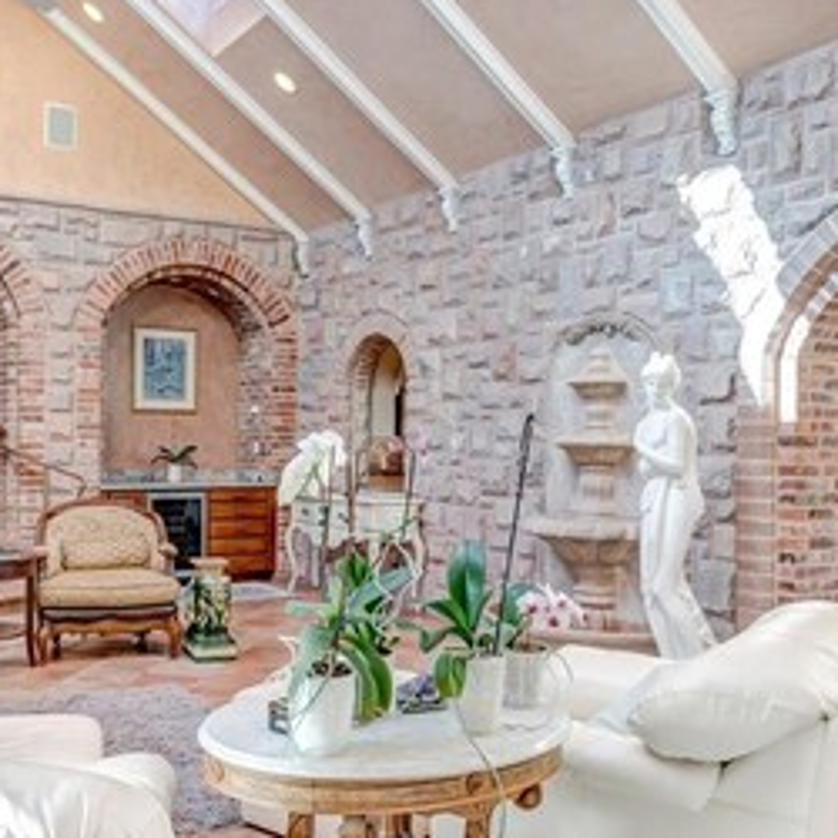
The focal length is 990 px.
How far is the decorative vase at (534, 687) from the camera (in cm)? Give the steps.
Edges: (538, 650), (538, 723)
True size ≈ 15.3 cm
Apparent size = 723 - 650 = 73 px
Distance from the camera = focal length * true size / apparent size = 990 * 15.3 / 73 = 207.5 cm
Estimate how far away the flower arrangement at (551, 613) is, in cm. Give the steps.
Edges: (519, 613), (586, 613)
True size ≈ 14.7 cm
Apparent size = 586 - 519 = 67 px
Distance from the camera = focal length * true size / apparent size = 990 * 14.7 / 67 = 217.2 cm
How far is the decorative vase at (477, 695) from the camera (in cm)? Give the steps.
Edges: (484, 655), (476, 735)
True size ≈ 15.5 cm
Apparent size = sqrt((484 - 476)^2 + (735 - 655)^2) = 80 px
Distance from the camera = focal length * true size / apparent size = 990 * 15.5 / 80 = 191.8 cm
